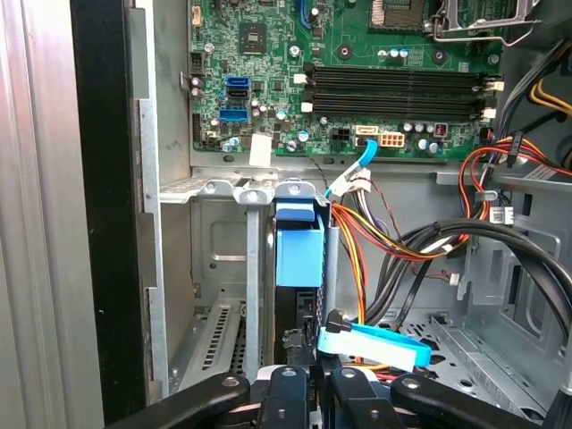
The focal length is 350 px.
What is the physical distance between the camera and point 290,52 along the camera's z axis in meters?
0.28

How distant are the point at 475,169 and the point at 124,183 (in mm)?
278

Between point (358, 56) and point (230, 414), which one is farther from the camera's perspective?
point (358, 56)

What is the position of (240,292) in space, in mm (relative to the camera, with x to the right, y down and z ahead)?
(-42, 68, 328)

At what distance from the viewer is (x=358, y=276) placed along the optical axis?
258mm

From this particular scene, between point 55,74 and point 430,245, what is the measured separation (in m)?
0.33

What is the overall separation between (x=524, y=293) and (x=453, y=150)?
14.6cm

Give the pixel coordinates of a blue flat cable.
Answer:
(375, 343)

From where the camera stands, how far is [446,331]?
301 millimetres

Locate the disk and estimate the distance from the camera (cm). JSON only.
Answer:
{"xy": [299, 255], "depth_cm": 16.1}

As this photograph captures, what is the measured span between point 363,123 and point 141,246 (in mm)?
208

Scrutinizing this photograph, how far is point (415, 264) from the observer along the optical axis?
1.063 ft

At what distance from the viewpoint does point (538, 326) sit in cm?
29.4

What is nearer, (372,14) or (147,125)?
(147,125)

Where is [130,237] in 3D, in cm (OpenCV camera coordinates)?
(-6.2, 0.7, 14.0)

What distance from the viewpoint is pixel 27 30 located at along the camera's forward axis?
285mm

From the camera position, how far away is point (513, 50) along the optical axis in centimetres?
29.2

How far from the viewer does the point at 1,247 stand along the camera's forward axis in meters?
0.32

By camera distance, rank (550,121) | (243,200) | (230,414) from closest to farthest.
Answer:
(230,414), (243,200), (550,121)
